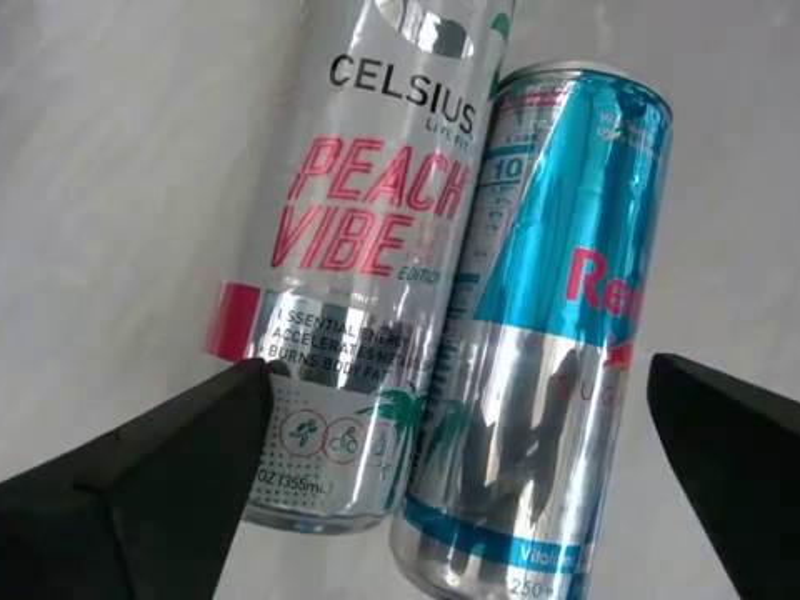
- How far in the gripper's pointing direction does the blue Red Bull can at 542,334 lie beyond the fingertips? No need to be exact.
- 1 centimetre
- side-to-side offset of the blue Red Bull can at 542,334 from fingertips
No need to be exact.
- 2 centimetres right
